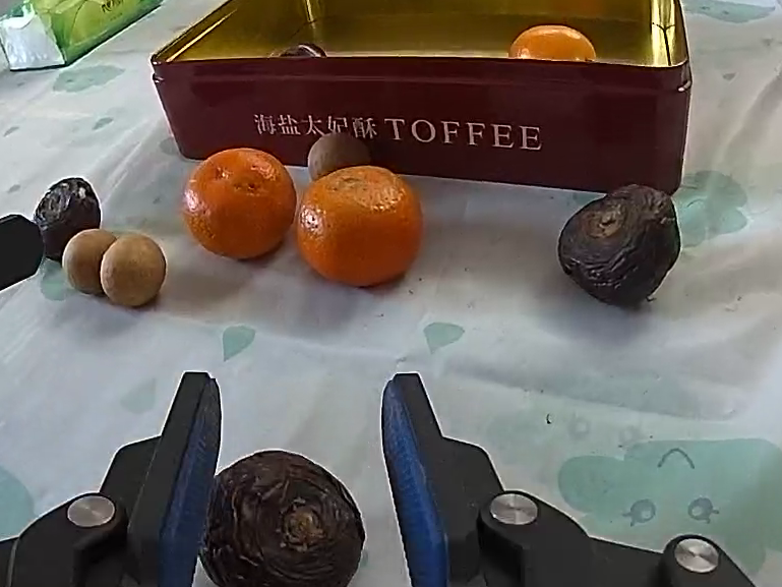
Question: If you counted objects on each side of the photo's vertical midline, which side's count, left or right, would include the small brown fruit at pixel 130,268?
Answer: left

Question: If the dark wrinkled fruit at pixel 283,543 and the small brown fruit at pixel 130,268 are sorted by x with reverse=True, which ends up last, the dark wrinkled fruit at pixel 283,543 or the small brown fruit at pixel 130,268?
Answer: the small brown fruit

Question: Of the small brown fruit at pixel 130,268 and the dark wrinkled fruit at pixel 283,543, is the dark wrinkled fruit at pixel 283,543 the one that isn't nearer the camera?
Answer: no

